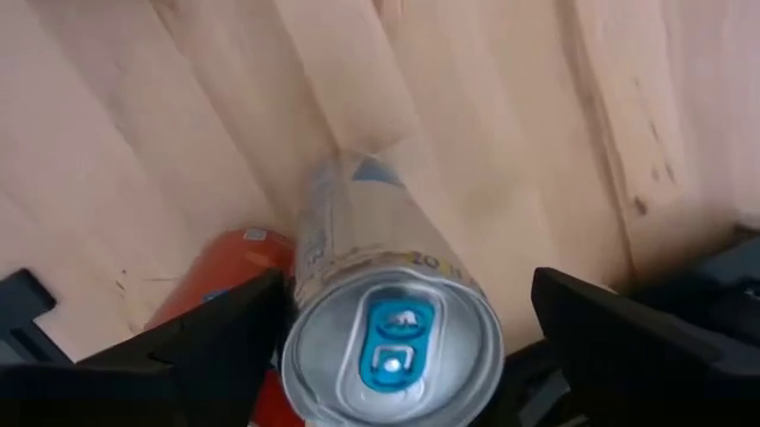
Operator: Given that the silver can at column 394, row 348 won't move, must the orange can at column 249, row 250 go left or right to reach it?
Robot: Right.
Operator: Is the silver can at column 394, row 348 farther from the camera than the orange can at column 249, row 250? Answer farther if so, closer if not.
Robot: Closer.
Operator: is the silver can at column 394, row 348 down or up from the orange can at column 249, row 250 in the frame
Robot: Down.
